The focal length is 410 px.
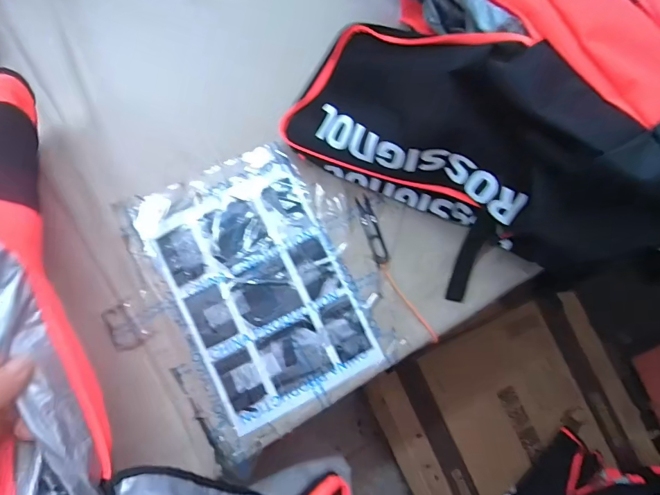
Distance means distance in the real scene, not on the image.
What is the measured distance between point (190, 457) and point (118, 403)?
11.2 centimetres

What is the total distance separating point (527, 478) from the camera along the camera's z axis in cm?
112.9

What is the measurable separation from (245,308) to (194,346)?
0.260 ft

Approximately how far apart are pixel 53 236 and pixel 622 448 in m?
1.61

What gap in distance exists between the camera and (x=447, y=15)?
0.51 meters

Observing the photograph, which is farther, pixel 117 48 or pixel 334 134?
pixel 117 48

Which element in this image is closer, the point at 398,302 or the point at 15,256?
the point at 15,256

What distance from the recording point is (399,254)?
572 millimetres

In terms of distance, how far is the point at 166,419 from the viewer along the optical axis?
50.9cm

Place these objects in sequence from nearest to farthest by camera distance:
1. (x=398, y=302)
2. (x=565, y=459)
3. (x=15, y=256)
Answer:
1. (x=15, y=256)
2. (x=398, y=302)
3. (x=565, y=459)

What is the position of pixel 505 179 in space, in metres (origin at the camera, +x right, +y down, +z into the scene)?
(0.185, -0.071, 0.435)

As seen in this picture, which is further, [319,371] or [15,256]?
[319,371]

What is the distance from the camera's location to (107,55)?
0.56 metres

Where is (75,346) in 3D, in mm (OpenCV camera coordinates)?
(-242, 94, 391)

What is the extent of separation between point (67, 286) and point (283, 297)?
0.886 ft

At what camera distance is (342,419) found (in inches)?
46.66

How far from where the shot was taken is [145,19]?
58.2cm

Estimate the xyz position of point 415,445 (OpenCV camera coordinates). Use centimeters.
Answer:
(23.6, 54.5, 113.4)

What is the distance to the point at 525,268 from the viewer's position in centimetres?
56.2

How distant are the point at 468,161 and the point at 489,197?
0.154 ft

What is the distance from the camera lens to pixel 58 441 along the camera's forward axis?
35.4 cm

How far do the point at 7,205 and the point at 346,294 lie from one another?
1.233ft

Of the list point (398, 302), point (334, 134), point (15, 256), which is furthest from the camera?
point (398, 302)
